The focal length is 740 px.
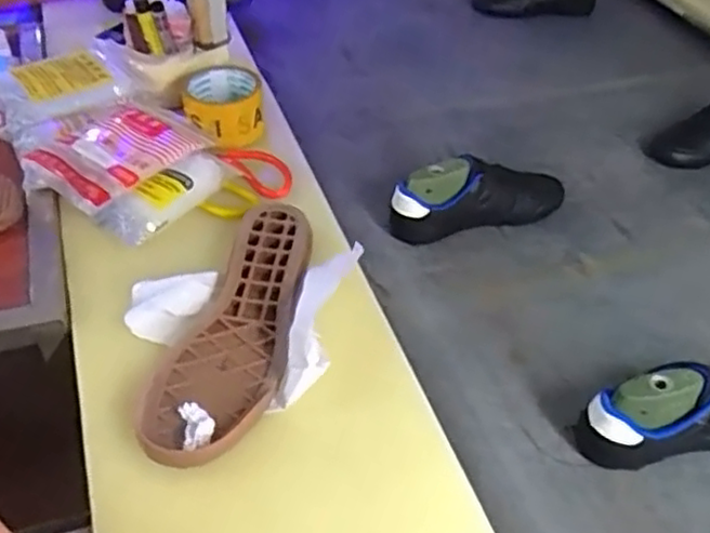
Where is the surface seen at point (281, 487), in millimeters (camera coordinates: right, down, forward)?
(-54, 164, 551)

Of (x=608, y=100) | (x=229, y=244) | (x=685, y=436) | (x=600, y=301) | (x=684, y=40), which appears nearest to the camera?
(x=685, y=436)

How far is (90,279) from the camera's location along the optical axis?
26.96 inches

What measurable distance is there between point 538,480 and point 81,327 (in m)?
0.413

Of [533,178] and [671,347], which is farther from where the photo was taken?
[533,178]

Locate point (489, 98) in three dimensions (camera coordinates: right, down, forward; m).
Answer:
(0.193, -0.240, 1.059)

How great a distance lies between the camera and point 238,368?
61.4cm

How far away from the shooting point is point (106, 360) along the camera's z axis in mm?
622

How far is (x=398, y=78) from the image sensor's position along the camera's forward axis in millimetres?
1079

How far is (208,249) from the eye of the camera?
0.711 meters

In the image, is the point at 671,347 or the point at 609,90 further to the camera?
the point at 609,90

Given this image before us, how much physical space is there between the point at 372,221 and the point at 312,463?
35.6cm

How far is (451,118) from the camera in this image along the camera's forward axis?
101.8cm

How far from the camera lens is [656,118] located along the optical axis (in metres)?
1.018

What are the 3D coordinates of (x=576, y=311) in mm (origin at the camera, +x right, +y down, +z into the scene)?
(232, 48, 778)

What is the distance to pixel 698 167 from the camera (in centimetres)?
96.4

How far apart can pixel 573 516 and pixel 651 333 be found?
230 mm

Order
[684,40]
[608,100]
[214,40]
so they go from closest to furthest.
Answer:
[214,40]
[608,100]
[684,40]

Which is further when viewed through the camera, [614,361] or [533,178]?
[533,178]

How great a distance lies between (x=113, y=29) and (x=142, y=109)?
233mm

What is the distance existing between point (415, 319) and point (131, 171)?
1.059 ft

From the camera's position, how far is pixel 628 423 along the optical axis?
603 millimetres

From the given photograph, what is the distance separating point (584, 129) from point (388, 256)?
37.8cm
